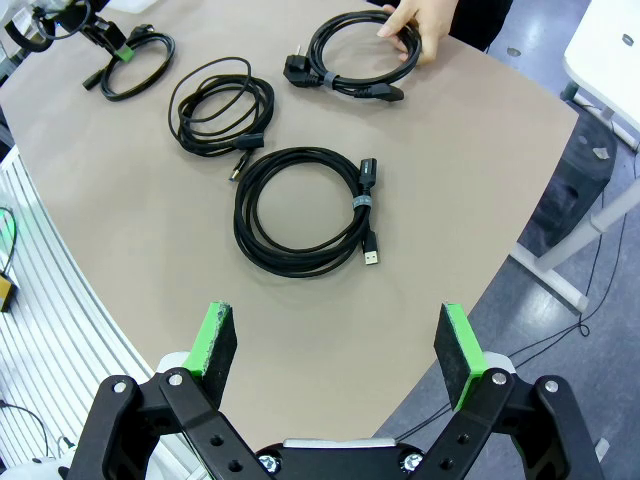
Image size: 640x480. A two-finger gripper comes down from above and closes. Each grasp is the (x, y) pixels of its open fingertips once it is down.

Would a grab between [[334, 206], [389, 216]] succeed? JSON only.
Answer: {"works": true}

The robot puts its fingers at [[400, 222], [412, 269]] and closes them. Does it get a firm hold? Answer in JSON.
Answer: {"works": false, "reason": "misses"}

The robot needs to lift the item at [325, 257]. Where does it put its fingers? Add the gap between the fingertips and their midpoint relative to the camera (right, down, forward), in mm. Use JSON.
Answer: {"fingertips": [[271, 281], [279, 232]], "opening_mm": 54, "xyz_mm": [-48, 9, 371]}

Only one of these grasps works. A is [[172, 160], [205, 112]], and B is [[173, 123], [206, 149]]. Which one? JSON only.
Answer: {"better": "A", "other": "finger_hits_object"}

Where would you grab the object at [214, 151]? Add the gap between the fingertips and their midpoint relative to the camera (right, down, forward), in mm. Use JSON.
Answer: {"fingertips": [[218, 162], [233, 128]], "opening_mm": 52, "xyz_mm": [-119, -128, 427]}

